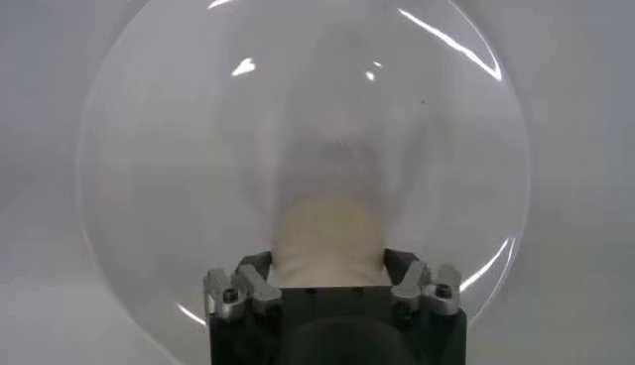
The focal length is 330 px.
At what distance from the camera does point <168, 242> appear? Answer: Approximately 23.6 cm.
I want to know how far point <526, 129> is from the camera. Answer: Approximately 24.9 cm.
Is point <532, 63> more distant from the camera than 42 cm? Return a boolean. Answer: False
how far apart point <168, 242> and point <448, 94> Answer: Approximately 23.9 cm.
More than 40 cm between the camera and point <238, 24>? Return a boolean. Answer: False
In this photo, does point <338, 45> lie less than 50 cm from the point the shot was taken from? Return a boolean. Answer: True
